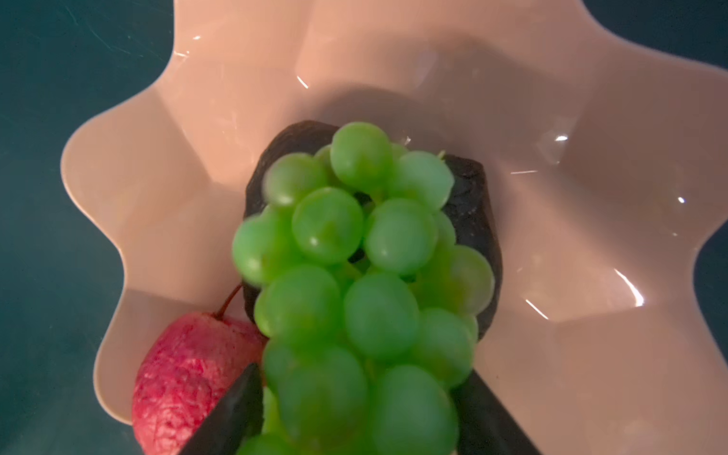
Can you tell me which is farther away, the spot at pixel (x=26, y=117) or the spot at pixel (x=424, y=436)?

The spot at pixel (x=26, y=117)

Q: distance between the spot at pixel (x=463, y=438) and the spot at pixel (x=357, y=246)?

5.2 centimetres

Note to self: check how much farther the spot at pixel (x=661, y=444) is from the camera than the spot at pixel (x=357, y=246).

3.9 centimetres

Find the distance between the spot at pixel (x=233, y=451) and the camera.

7.3 centimetres

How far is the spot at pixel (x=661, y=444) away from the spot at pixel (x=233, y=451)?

15.2 centimetres

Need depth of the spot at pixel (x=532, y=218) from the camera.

15.0 centimetres

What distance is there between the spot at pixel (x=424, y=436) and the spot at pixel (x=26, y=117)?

27.8 centimetres

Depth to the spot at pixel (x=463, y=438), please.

8.5 centimetres

